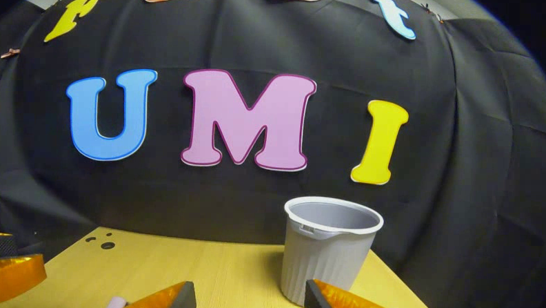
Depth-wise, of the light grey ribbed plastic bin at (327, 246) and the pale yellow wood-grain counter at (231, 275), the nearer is the light grey ribbed plastic bin.
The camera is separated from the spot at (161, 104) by 51.3 centimeters.
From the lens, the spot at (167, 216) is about 58.0 centimeters away.
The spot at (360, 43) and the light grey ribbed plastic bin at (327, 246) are 61.5 centimeters apart.
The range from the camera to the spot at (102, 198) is 53.6 centimeters.
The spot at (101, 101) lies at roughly 47.6 centimeters from the camera.
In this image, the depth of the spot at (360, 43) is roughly 53.9 centimeters.
